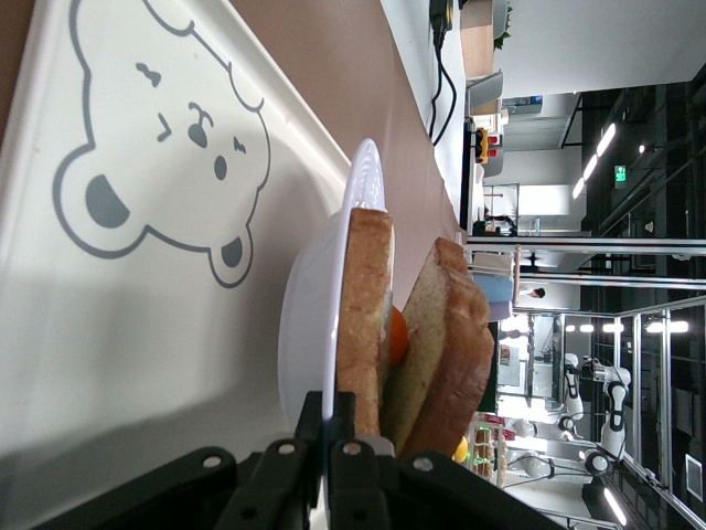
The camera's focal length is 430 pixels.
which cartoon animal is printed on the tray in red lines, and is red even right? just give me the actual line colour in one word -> Grey
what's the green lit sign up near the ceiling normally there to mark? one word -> Exit
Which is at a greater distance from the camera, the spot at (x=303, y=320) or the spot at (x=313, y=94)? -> the spot at (x=313, y=94)
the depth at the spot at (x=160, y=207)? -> 15.9 cm
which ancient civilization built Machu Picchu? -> The Inca built Machu Picchu in the 15th century.
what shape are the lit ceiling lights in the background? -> long thin strips
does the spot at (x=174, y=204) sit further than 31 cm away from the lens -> nope
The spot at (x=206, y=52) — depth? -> 18.0 cm
